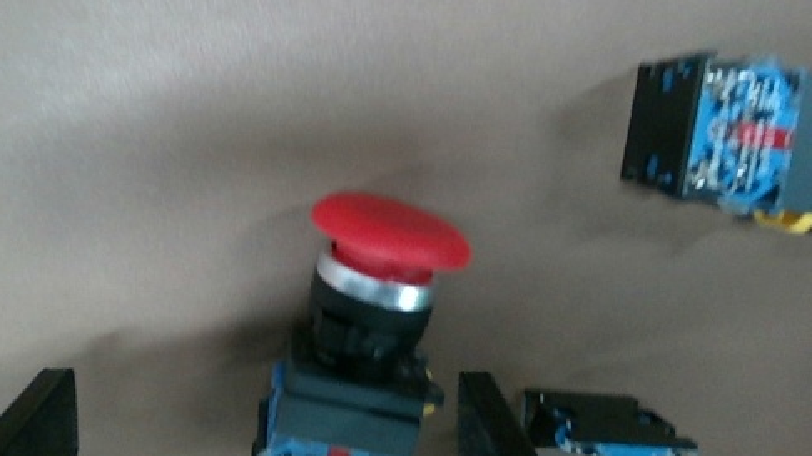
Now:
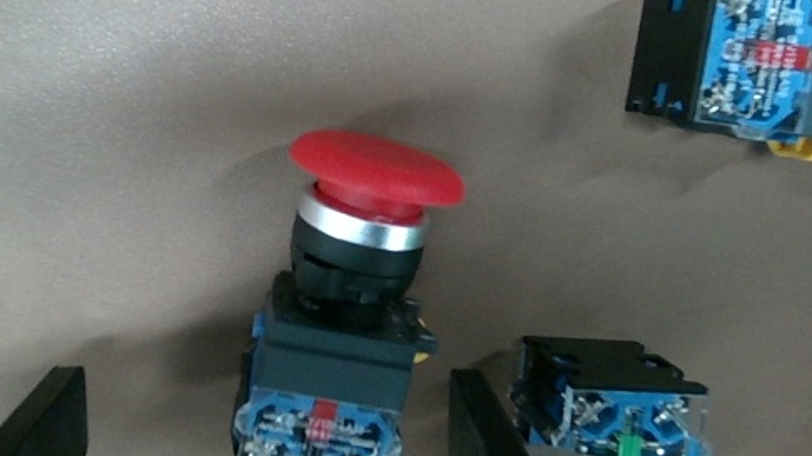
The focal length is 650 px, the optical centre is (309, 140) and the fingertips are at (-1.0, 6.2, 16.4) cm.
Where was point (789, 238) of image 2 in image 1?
[773, 301]
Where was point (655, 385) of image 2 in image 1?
[649, 439]
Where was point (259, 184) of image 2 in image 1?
[276, 227]
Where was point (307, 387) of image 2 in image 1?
[322, 435]
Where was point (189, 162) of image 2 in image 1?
[212, 209]
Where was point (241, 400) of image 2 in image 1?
[259, 445]
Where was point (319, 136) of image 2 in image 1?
[338, 199]
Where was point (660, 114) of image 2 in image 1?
[652, 184]
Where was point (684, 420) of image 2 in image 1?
out of view
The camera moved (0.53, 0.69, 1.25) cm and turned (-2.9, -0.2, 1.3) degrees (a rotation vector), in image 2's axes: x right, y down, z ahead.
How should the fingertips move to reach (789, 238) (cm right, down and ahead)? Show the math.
Match in image 1: (773, 301)
Lens distortion: small
Corrected for the turn = (773, 301) rotated by (2.9, 0.2, -1.3) degrees = (775, 256)
Parallax in y = 256 − 238 = 18 px
Pixels from centre = 256 − 140 = 116 px
Depth = (focal length × move down − pixels from centre × move ahead) / parallax = (650 × 0.69 − 116 × 1.25) / 18 = (448.5 − 145) / 18 = 303.5 / 18 = 16.9 cm
Right of the camera ≈ 12.7 cm
Down from the camera ≈ 2.5 cm
From the fingertips = (right, down, depth) − fingertips = (12.7, 2.5, 16.9) − (-1.0, 6.2, 16.4) = (13.7, -3.7, 0.5) cm
Would closing now pinch that exact spot? no
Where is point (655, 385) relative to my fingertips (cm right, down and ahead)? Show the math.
Match in image 1: (649, 439)
Lens distortion: small
Corrected for the turn = (649, 439) rotated by (2.9, 0.2, -1.3) degrees = (651, 393)
Parallax in y = 393 − 385 = 8 px, too small to triangulate
Estimated depth ≈ 14.7 cm
Right of the camera = (x − centre x) × depth / focal length = (655 − 309) × 14.7 / 650 = 7.8 cm
Down from the camera = (y − centre y) × depth / focal length = (385 − 140) × 14.7 / 650 = 5.5 cm
From the fingertips = (right, down, depth) − fingertips = (7.8, 5.5, 14.7) − (-1.0, 6.2, 16.4) = (8.8, -0.7, -1.7) cm
Would closing now pinch that exact spot? no
